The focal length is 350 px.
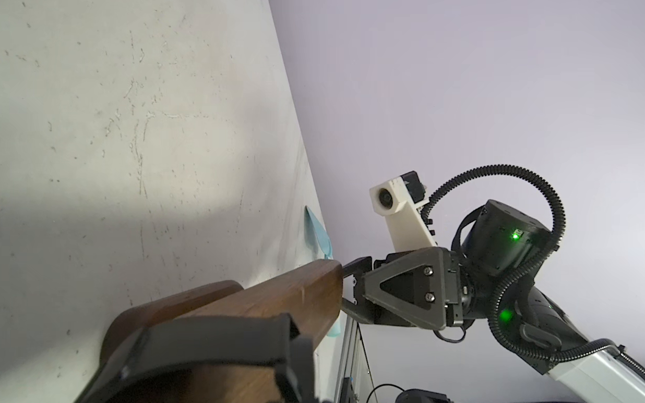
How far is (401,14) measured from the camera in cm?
67.2

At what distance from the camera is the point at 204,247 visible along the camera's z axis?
0.261m

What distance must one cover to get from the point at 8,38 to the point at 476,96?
0.686 meters

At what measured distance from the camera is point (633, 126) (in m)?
0.653

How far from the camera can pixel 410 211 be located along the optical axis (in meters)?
0.361

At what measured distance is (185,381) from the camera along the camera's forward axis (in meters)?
0.084

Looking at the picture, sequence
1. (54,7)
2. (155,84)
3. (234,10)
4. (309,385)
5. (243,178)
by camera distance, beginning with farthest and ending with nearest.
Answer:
(234,10), (243,178), (155,84), (54,7), (309,385)

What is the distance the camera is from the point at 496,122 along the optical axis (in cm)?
68.4

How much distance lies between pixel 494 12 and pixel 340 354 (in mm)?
619

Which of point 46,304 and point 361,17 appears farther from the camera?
point 361,17

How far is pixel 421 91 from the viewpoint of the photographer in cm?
69.1

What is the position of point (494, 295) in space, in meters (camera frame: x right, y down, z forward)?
(0.177, 0.092, 0.371)

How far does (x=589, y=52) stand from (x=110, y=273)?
0.781 metres

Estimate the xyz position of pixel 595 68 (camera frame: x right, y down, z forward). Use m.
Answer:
(0.464, -0.211, 0.645)

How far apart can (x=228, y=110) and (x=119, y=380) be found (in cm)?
31.5

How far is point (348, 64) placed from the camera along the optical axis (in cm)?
70.1

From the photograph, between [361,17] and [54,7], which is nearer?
[54,7]

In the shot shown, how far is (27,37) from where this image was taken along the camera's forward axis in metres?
0.158

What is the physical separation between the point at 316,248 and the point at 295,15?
16.73 inches

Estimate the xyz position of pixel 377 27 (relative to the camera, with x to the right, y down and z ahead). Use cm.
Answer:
(10.0, -30.1, 68.2)

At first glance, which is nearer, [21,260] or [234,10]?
[21,260]

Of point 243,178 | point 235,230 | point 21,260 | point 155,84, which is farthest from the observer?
point 243,178

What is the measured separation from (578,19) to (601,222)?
34.2 cm
